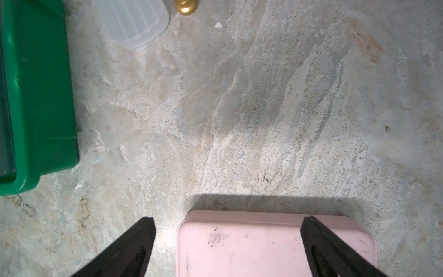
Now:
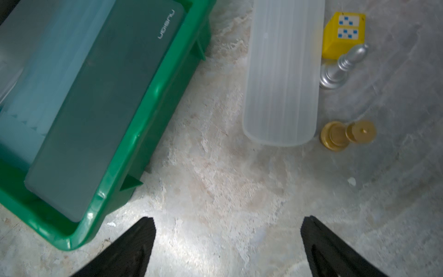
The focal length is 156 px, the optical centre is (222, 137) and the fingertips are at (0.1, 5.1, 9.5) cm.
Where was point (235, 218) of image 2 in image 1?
[157, 113]
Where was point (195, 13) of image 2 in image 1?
out of view
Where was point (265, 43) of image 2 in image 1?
out of view
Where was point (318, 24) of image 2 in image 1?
out of view
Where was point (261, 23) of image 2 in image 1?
out of view
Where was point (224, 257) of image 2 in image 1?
[165, 146]
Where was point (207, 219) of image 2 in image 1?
[139, 130]
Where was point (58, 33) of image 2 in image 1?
out of view
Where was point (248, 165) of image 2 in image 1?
[144, 70]
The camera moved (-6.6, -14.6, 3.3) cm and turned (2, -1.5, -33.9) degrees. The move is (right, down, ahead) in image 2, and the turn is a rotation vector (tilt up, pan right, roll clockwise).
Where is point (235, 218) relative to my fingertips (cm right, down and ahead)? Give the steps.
Same point in image 1: (157, 113)
Lens distortion: small
With the camera's turn undone = (157, 113) rotated by (-2, 1.5, 33.9) degrees = (184, 88)
Disparity in y = 88 - 218 = -130 px
Pixels from centre = 88 - 137 = -49 px
Depth = (focal length × move down - pixels from centre × move ahead) / disparity = (156 × (-14.6) - (-49) × 3.3) / (-130) = (-2277.6 - (-161.7)) / (-130) = -2115.9 / (-130) = 16.3 cm
Right of the camera ≈ 1.4 cm
Down from the camera ≈ 7.9 cm
Offset = (right, down, depth) - fingertips = (1.4, 7.9, 16.3) - (0.1, 5.1, 9.5) = (1.3, 2.8, 6.8) cm
Would the fingertips close on that exact spot? no
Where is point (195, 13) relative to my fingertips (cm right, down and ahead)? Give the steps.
Same point in image 1: out of view, so can't triangulate
Depth ≈ 13.2 cm
Right of the camera ≈ -2.3 cm
Down from the camera ≈ -9.8 cm
Offset = (right, down, depth) - fingertips = (-2.3, -9.8, 13.2) - (0.1, 5.1, 9.5) = (-2.4, -14.9, 3.7) cm
Would the fingertips close on that exact spot? no
